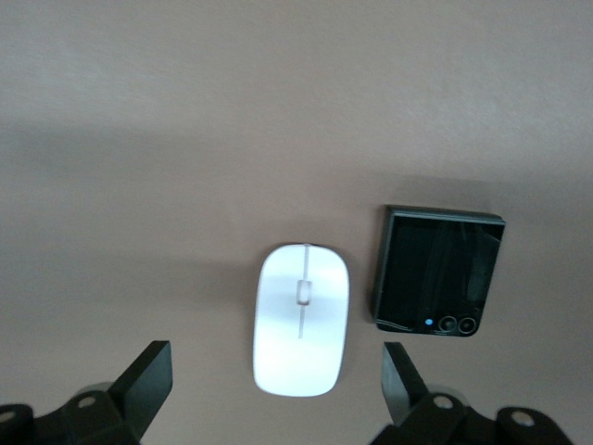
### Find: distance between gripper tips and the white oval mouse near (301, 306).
Around 5.9 centimetres to the white oval mouse near (301, 306).

